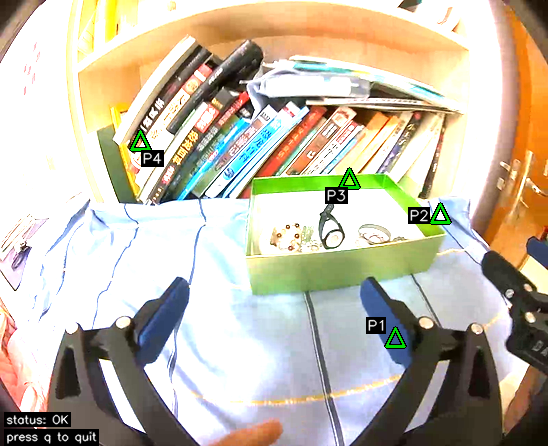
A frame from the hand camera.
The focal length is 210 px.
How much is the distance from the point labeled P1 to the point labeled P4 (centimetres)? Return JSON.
{"estimate_cm": 47.6}
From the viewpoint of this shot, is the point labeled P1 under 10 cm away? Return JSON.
{"estimate": true}
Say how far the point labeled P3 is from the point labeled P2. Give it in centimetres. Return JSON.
{"estimate_cm": 24.4}
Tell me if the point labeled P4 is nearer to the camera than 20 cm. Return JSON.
{"estimate": false}
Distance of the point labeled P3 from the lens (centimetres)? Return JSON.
{"estimate_cm": 39.5}
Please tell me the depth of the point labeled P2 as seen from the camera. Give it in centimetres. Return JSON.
{"estimate_cm": 37.5}
